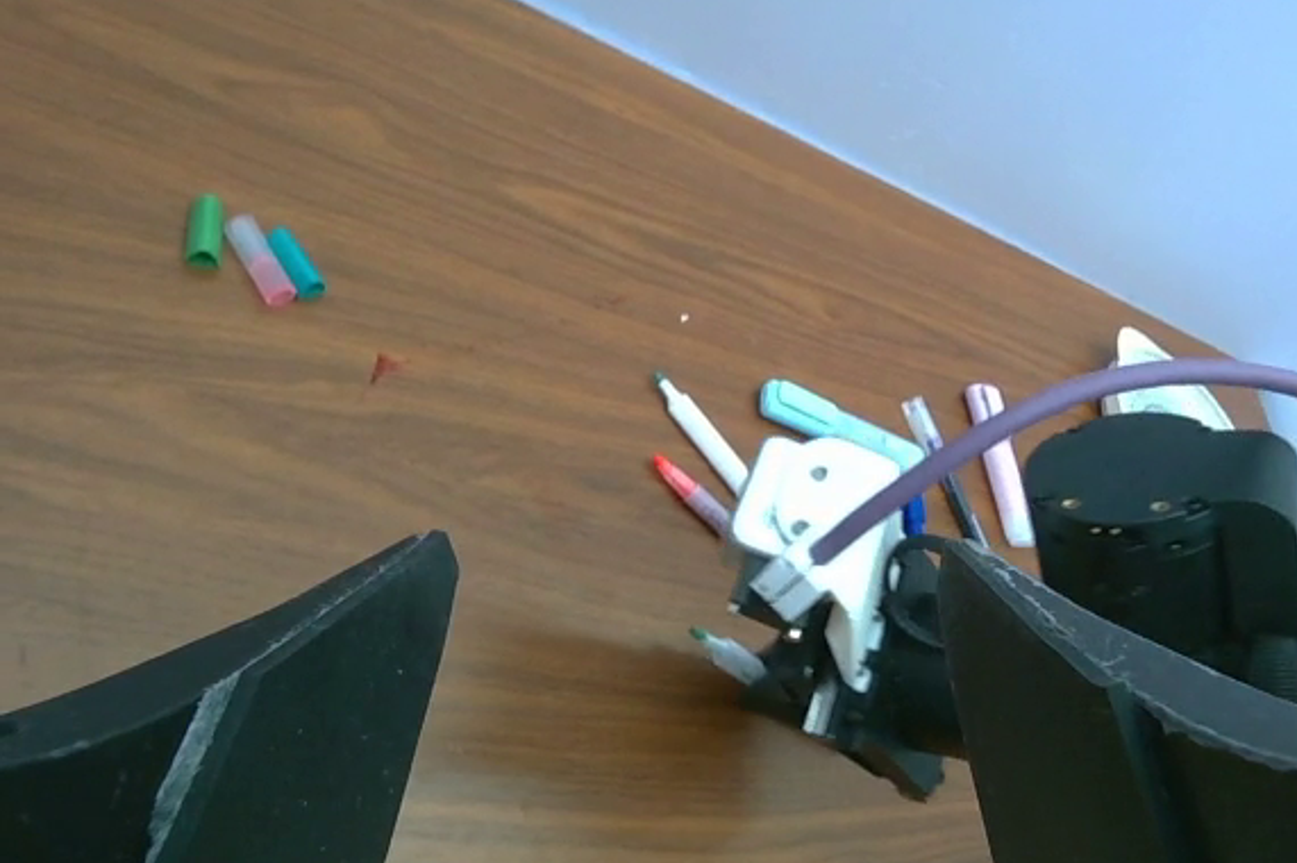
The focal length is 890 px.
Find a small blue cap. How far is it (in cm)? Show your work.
Position in the image: (289, 253)
Edge pixels: (277, 230), (317, 299)
Size in pixels = √((317 - 277)² + (299 - 230)²) = 80 px
Physical size ≈ 3.4 cm
Depth = focal length · physical size / size in pixels = 890 · 3.4 / 80 = 37.8 cm
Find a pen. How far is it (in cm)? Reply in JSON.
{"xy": [684, 412], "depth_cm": 46.4}
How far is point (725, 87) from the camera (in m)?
0.629
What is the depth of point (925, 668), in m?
0.299
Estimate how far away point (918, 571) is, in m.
0.318
